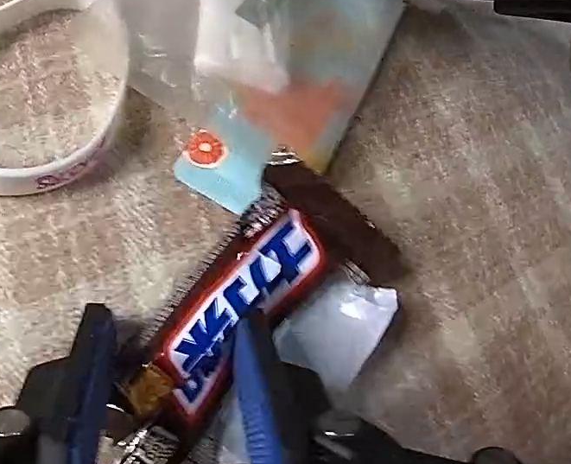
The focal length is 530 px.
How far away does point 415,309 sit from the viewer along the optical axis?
15.1 centimetres

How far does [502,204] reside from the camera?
0.585ft

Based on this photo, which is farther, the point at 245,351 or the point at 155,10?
the point at 155,10

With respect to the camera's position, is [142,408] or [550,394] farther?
[550,394]

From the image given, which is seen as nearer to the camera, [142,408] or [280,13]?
[142,408]

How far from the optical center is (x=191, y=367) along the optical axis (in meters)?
0.113

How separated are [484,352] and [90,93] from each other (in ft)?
0.463

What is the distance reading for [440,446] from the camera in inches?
5.46

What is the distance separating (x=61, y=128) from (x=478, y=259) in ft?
0.437

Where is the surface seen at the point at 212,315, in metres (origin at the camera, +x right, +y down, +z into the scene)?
(-0.016, 0.019, 0.116)

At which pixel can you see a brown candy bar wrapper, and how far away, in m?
(243,276), 0.122 m

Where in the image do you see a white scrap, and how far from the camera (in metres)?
(341, 343), 0.129 metres

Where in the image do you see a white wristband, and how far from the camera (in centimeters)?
(22, 101), 13.3 centimeters

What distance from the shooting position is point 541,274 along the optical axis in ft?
0.570

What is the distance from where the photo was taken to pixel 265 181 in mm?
136

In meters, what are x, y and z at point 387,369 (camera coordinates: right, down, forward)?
(0.029, 0.037, 0.141)

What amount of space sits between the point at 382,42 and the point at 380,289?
0.085 m

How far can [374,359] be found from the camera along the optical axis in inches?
5.55

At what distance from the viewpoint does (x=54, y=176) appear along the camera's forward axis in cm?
12.3

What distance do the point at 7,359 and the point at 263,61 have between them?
0.104 meters

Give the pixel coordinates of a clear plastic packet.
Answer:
(281,58)
